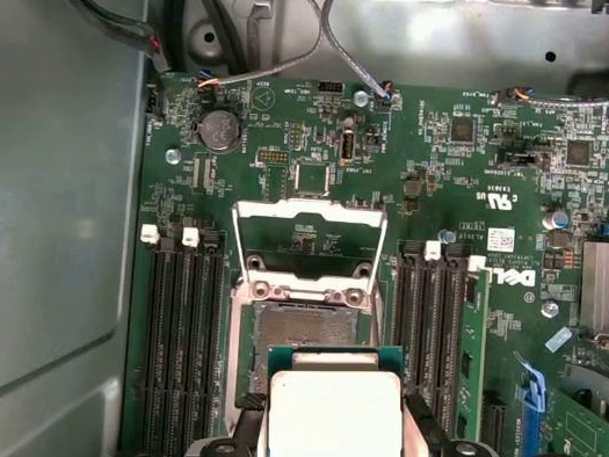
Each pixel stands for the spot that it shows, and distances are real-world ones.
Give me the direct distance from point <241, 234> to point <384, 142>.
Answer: 86 millimetres
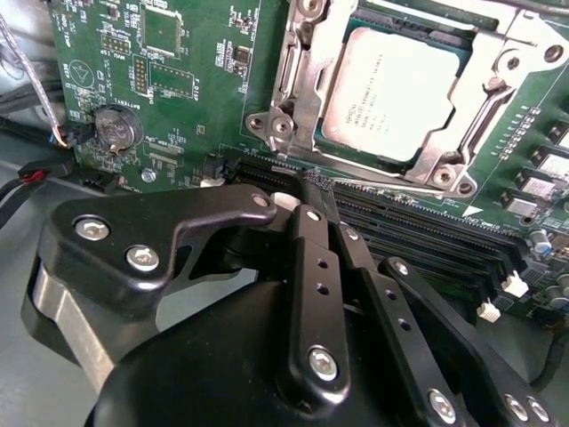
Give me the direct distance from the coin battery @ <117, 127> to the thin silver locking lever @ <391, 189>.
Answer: 132 millimetres
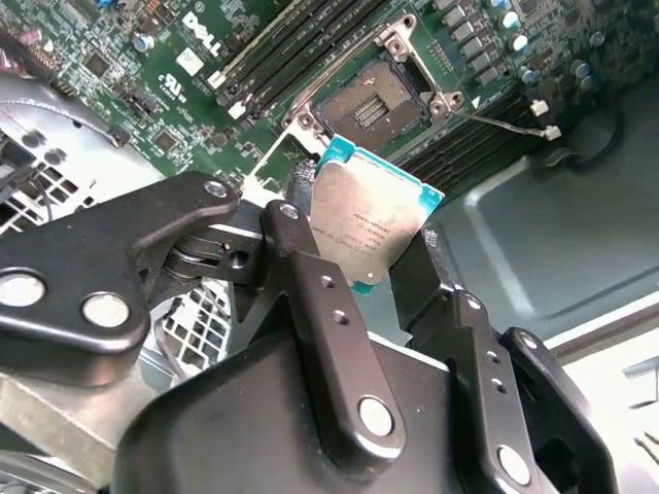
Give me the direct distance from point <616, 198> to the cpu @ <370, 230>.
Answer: 155 millimetres
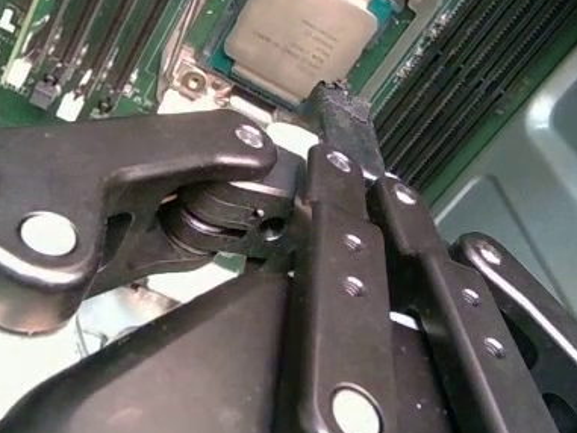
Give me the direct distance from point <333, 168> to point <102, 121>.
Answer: 47 millimetres
